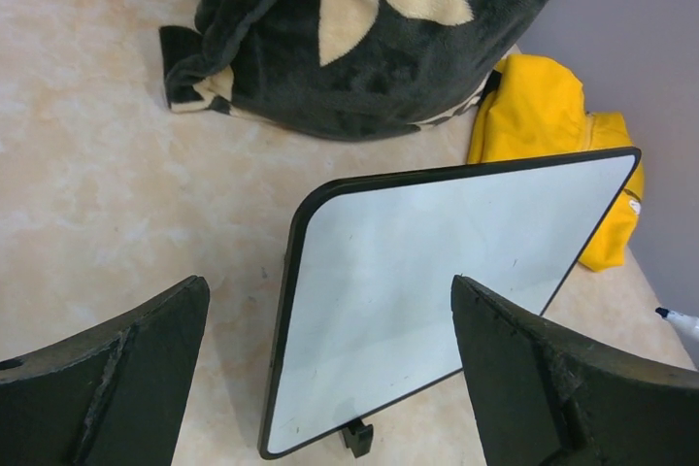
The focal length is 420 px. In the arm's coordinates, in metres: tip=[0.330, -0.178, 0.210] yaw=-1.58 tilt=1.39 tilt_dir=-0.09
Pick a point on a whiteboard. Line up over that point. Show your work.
Whiteboard: pixel (494, 222)
Going straight down, the gripper lands at: (265, 336)
Gap right in the picture ≈ 0.127 m
Gap up in the picture ≈ 0.075 m
Picture right, in the arm's axes = (cos(yaw), sin(yaw)) = (cos(-1.58), sin(-1.58)) = (-0.009, -1.000)
Picture up, in the arm's axes = (-sin(yaw), cos(yaw)) = (1.000, -0.009)
Move = gap right · picture right + gap up · picture up = 0.127 · (-0.009, -1.000) + 0.075 · (1.000, -0.009) = (0.074, -0.128) m
Goal = tip + move = (0.330, -0.178) + (0.074, -0.128) = (0.404, -0.306) m
Distance to move = √(0.074² + (-0.128)²) = 0.148 m
Lined up to begin with (within 0.02 m)? 0.148 ≥ 0.02, so no
